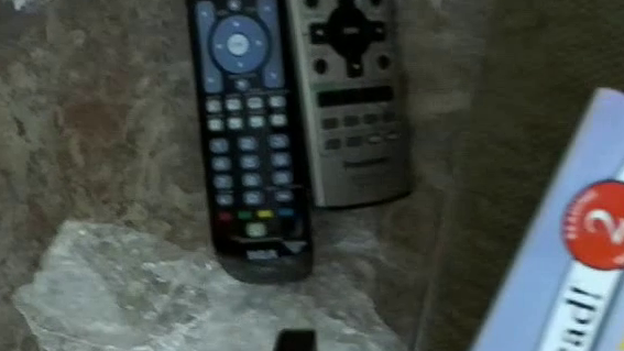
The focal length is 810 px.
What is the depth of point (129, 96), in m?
0.407
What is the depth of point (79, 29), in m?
0.404
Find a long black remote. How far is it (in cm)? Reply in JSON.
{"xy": [247, 88], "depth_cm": 36.8}
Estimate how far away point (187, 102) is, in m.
0.403
